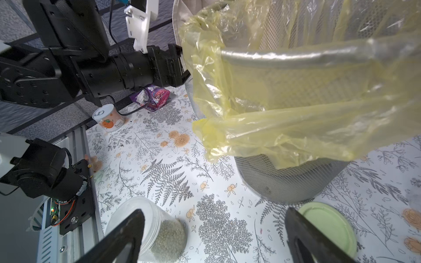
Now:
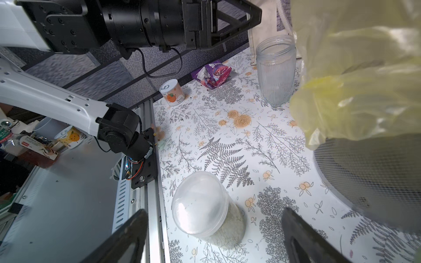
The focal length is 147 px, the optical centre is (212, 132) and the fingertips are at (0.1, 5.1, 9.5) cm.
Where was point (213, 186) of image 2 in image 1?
[145, 209]
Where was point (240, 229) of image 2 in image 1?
[181, 239]
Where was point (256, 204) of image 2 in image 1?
[195, 213]
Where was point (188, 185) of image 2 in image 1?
[122, 214]
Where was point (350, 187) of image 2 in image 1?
[259, 181]
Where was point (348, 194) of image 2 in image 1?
[258, 187]
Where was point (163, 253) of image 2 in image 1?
out of view
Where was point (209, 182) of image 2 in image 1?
[141, 206]
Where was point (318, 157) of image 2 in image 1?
[238, 162]
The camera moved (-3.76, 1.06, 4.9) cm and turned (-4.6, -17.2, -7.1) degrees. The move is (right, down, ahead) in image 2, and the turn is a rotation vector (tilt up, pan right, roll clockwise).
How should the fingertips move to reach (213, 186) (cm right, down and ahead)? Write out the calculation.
Match in image 1: (145, 209)
Lens distortion: small
Without the rotation = (145, 209) rotated by (4.6, 17.2, 7.1) degrees = (187, 183)
Disparity in x = 187 - 213 = -26 px
Pixels from centre = 187 - 212 = -25 px
Depth = (focal length × move right - pixels from centre × move ahead) / disparity = (147 × (-3.76) - (-25) × 4.9) / (-26) = (-552.72 - (-122.5)) / (-26) = -430.22 / (-26) = 16.5 cm
Right of the camera ≈ 0.1 cm
Down from the camera ≈ 5.6 cm
Offset = (right, down, depth) - fingertips = (0.1, 5.6, 16.5) - (0.1, 5.1, 9.5) = (0.0, 0.5, 7.0) cm
Is that point where the fingertips would close? no
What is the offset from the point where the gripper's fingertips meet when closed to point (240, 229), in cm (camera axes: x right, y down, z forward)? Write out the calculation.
Match in image 1: (181, 239)
Lens distortion: small
Without the rotation = (181, 239) rotated by (4.6, 17.2, 7.1) degrees = (215, 218)
Disparity in x = 215 - 240 = -25 px
Pixels from centre = 215 - 212 = 3 px
Depth = (focal length × move right - pixels from centre × move ahead) / disparity = (147 × (-3.76) - 3 × 4.9) / (-25) = (-552.72 - 14.7) / (-25) = -567.42 / (-25) = 22.7 cm
Right of the camera ≈ 4.3 cm
Down from the camera ≈ 13.9 cm
Offset = (right, down, depth) - fingertips = (4.3, 13.9, 22.7) - (0.1, 5.1, 9.5) = (4.2, 8.8, 13.2) cm
Is that point where the fingertips would close? no
